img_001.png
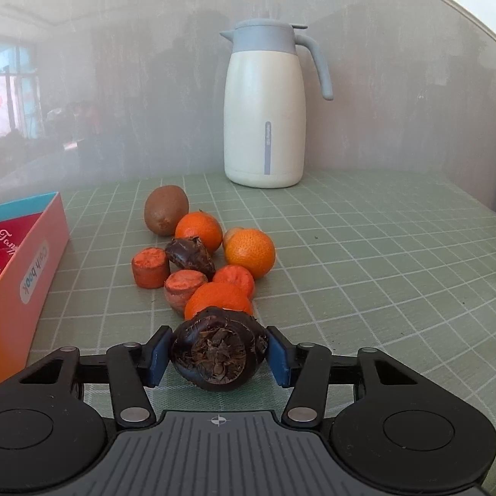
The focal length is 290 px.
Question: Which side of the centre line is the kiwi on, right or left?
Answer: left

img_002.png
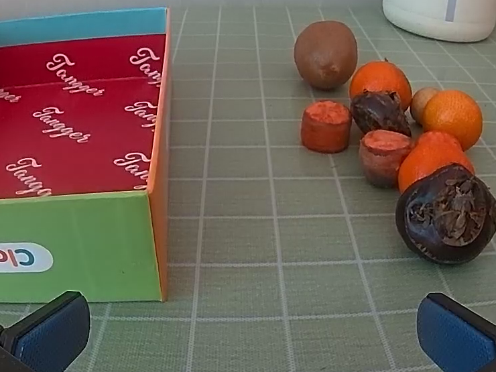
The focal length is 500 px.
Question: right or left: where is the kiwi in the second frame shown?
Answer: right

